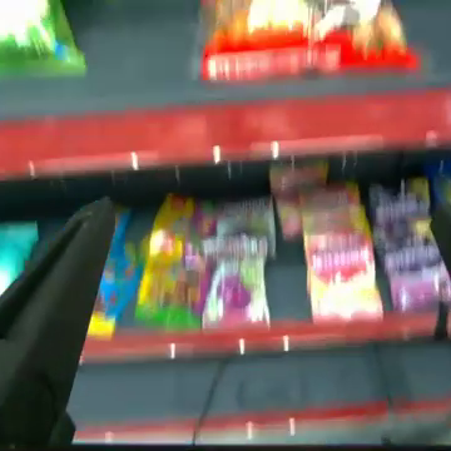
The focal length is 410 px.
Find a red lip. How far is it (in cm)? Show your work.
Location: (221, 132)
Endpoints: (229, 105), (232, 159)
Apparent size = √((232 - 229)² + (159 - 105)²) = 54 px
Actual size ≈ 4.2 cm
Distance from the camera = focal length · actual size / apparent size = 410 · 4.2 / 54 = 31.9 cm
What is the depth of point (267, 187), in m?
0.811
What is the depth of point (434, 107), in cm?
32.6
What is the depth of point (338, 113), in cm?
32.4
